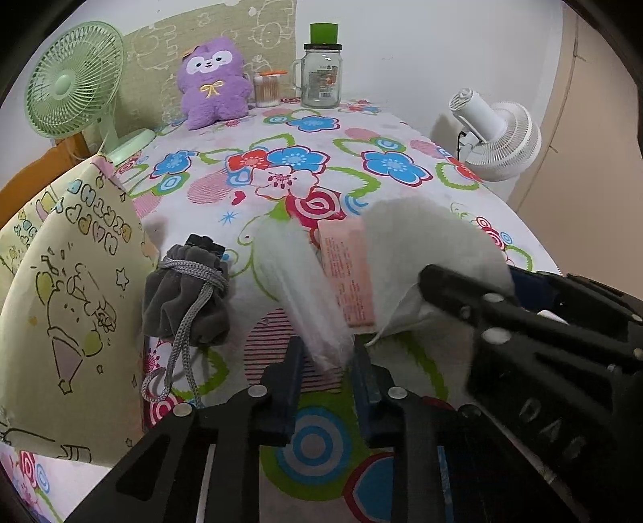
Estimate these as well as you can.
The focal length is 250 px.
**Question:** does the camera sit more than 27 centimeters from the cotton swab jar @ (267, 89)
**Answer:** yes

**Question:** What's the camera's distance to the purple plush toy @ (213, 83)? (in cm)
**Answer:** About 30.2 centimeters from the camera.

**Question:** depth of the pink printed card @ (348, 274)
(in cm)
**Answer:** Depth: 15.3 centimeters.

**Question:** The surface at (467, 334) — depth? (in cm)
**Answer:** 13.4 centimeters, roughly.

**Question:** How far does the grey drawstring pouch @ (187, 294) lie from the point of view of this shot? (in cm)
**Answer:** Maybe 11.0 centimeters.

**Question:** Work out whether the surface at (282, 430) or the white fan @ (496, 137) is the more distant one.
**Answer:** That's the white fan @ (496, 137).

